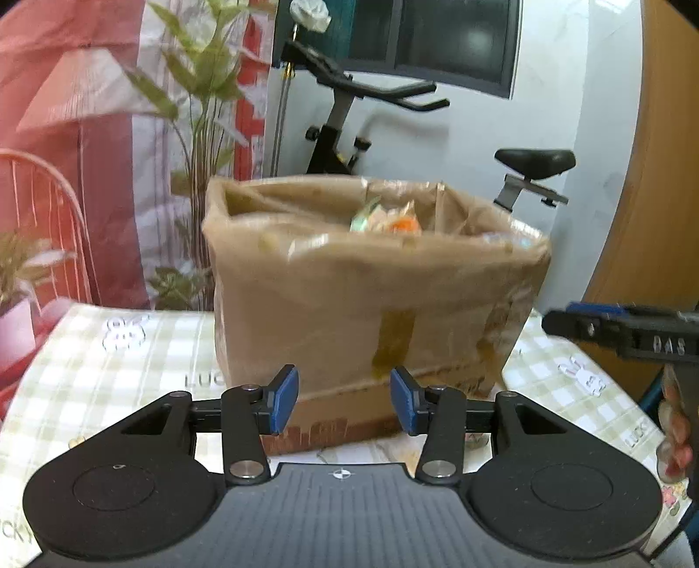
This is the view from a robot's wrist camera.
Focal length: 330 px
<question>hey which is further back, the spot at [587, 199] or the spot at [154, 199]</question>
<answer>the spot at [587, 199]</answer>
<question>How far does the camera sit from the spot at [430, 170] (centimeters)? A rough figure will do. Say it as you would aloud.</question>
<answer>one hundred fourteen centimetres</answer>
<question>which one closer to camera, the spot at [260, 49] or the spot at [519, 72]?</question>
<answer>the spot at [260, 49]</answer>
